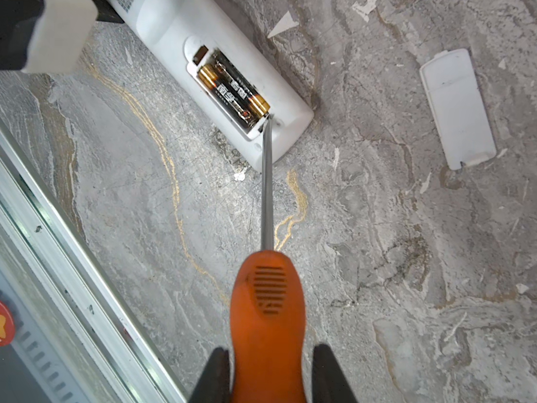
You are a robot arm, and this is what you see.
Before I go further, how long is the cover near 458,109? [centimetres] 6.2
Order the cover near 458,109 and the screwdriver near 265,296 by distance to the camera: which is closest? screwdriver
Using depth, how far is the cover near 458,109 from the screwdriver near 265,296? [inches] 6.2
